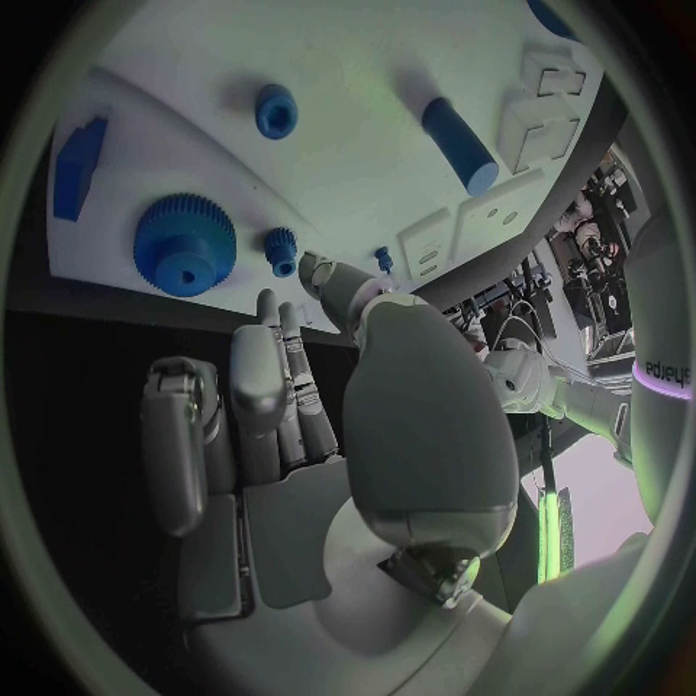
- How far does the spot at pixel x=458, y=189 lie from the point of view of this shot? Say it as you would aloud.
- thirteen centimetres
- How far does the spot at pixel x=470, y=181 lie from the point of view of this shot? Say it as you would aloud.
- six centimetres
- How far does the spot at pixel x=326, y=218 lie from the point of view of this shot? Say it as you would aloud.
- eleven centimetres
